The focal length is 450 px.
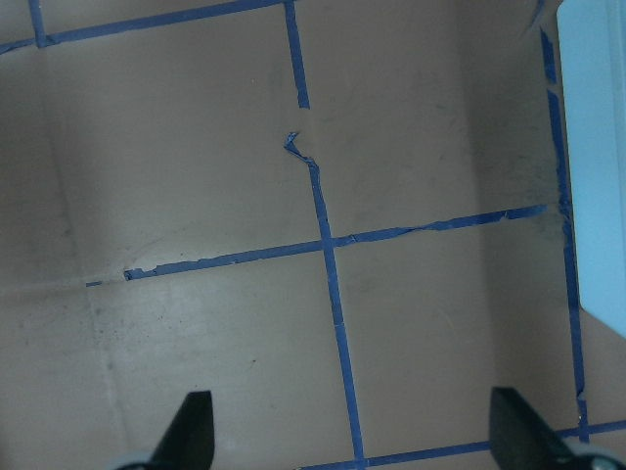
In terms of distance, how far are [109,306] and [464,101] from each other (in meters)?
0.411

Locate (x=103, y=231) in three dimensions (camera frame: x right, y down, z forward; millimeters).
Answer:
(-218, 0, 456)

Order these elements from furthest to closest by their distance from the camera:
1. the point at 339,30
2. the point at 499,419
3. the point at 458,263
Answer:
the point at 458,263 → the point at 339,30 → the point at 499,419

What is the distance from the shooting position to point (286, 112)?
0.438 meters

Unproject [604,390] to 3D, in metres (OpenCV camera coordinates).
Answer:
(0.300, 0.166, 0.471)

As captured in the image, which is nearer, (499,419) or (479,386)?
(499,419)

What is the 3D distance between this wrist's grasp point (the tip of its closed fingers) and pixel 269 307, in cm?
31.1

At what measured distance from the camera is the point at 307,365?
472 mm

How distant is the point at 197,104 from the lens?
17.23 inches

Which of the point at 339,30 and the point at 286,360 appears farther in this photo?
the point at 286,360

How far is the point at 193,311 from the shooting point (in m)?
0.466

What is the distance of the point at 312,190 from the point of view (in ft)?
1.468

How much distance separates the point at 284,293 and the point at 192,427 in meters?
0.339

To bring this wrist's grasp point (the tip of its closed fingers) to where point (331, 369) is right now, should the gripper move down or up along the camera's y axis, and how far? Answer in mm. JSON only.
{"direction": "down", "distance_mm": 84}

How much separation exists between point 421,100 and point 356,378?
0.288m

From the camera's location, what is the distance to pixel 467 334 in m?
0.465

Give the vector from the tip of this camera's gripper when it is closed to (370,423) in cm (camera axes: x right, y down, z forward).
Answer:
(4.4, 14.3, 32.0)

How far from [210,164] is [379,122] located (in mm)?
169

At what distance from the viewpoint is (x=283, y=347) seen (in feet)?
1.541

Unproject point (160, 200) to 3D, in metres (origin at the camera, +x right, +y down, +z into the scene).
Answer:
(-0.158, -0.032, 0.451)

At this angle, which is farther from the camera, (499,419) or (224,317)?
(224,317)

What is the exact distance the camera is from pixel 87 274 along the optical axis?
1.515ft

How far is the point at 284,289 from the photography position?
1.514ft

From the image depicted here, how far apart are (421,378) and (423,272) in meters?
0.113

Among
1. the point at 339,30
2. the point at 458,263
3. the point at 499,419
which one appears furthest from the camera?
the point at 458,263

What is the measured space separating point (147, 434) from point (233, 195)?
27.5cm

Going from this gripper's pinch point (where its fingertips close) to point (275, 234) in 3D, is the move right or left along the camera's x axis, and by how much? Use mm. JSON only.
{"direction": "left", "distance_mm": 55}
